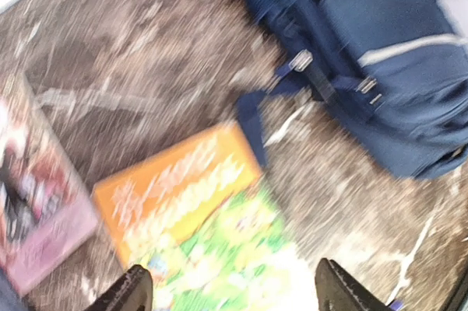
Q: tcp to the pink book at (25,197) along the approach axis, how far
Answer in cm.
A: around 9.3 centimeters
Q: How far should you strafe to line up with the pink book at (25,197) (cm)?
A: 19.4 centimeters left
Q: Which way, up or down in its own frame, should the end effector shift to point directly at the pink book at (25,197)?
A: down
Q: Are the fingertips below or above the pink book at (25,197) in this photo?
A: below
